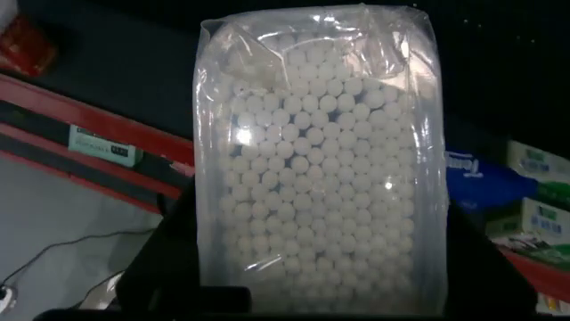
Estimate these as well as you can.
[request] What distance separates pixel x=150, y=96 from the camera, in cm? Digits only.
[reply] 37
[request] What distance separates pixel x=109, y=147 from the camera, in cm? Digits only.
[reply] 76
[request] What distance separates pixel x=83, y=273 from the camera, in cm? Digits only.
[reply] 116
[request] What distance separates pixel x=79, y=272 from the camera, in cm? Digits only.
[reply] 116
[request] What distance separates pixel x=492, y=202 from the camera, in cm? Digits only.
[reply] 22
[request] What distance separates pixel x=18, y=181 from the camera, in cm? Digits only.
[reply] 128
